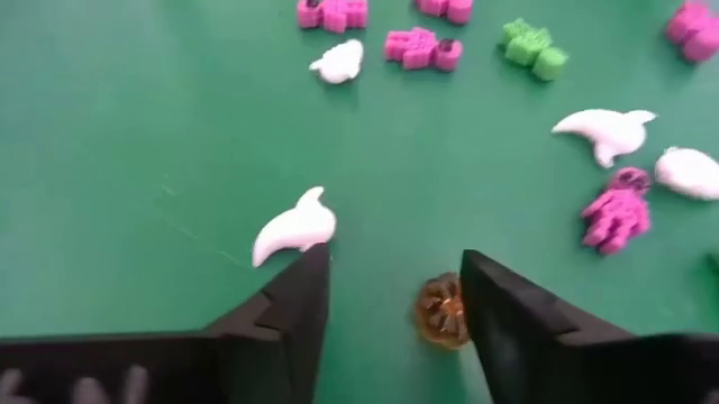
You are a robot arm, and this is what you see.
**Should I tell a person facing the camera to turn to their left from the white trinket @ (294, 226) to find the orange trinket @ (440, 312)?**
Yes

**To line the white trinket @ (294, 226) up vertically with the orange trinket @ (440, 312) in the picture, must the white trinket @ (294, 226) slide to the left?**
No

